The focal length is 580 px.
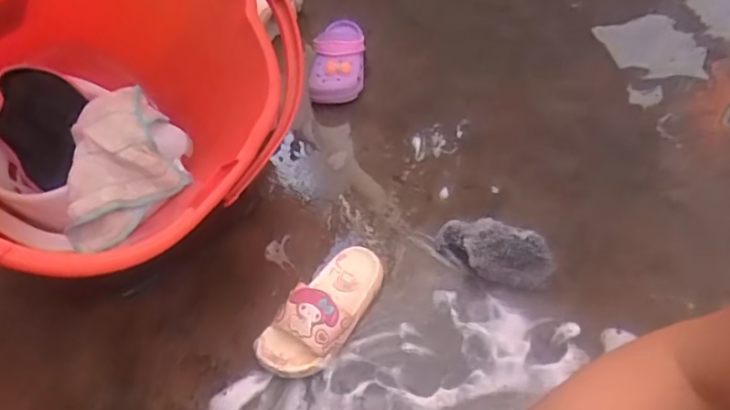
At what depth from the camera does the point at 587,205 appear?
2.353 feet

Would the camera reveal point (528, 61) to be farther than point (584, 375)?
Yes

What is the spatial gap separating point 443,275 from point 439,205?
10.5 centimetres

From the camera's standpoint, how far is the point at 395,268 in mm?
713

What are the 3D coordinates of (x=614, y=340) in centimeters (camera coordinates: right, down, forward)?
(27.3, 14.9, 63.2)

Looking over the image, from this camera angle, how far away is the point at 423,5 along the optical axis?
1.054 metres

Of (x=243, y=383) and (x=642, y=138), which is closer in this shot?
(x=243, y=383)

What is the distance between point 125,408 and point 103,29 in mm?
490

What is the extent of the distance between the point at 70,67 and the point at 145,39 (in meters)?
0.124

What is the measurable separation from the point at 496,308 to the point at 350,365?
0.593ft

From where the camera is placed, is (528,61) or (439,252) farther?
(528,61)

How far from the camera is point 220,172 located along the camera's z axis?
2.035ft

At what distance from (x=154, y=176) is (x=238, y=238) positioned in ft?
0.497

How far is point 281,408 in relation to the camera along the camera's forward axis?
0.632 m

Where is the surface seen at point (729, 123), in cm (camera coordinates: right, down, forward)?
(50.3, -11.3, 79.8)

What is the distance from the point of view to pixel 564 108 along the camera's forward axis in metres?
0.824

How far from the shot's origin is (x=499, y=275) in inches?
26.46

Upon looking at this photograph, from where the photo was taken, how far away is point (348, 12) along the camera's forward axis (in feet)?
3.494

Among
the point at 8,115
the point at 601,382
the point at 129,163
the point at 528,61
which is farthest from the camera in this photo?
the point at 528,61

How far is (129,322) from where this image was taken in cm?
69.1

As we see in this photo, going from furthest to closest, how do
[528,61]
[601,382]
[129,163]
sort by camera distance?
[528,61] > [129,163] > [601,382]

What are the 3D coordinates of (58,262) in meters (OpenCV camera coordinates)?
(-0.266, 0.049, 0.500)

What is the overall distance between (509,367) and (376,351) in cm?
14.7
